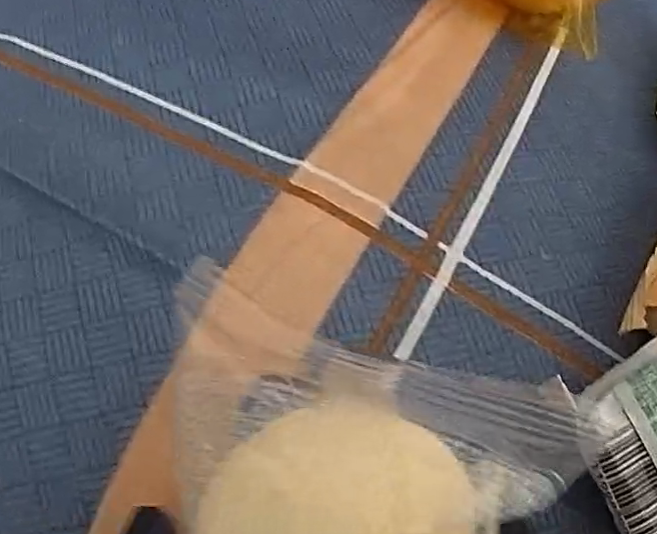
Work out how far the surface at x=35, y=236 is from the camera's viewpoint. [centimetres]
14.8
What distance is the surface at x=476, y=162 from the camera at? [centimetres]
16.8
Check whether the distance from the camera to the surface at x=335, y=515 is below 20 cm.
Yes.
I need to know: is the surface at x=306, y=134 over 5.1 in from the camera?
Yes.
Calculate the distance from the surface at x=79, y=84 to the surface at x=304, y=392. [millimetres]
115
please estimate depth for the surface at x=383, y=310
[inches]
5.8
